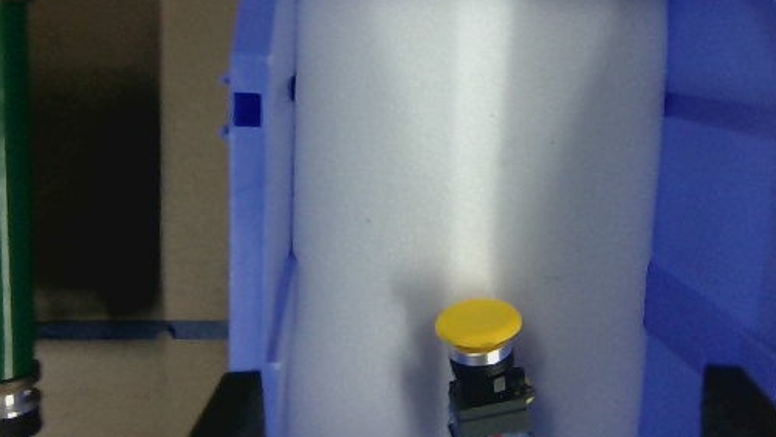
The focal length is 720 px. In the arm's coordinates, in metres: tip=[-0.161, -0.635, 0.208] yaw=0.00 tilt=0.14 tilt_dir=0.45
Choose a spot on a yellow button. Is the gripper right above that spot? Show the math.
Yellow button: at (479, 326)
Where the gripper would land: (405, 231)
Error right in the image ~ 0.030 m
Error up in the image ~ -0.039 m
Image right, in the arm's axes = (cos(yaw), sin(yaw)) = (cos(0.00), sin(0.00)) = (1.000, 0.000)
Image up, in the arm's axes = (-sin(yaw), cos(yaw)) = (0.000, 1.000)
Move = error right * image right + error up * image up = 0.030 * (1.000, 0.000) + (-0.039) * (0.000, 1.000) = (0.030, -0.039) m
New position = tip + move = (-0.161, -0.635) + (0.030, -0.039) = (-0.131, -0.674) m
Distance to move = sqrt(0.030**2 + (-0.039)**2) = 0.049 m
Lined up (within 0.02 m)? 0.049 >= 0.02, so no
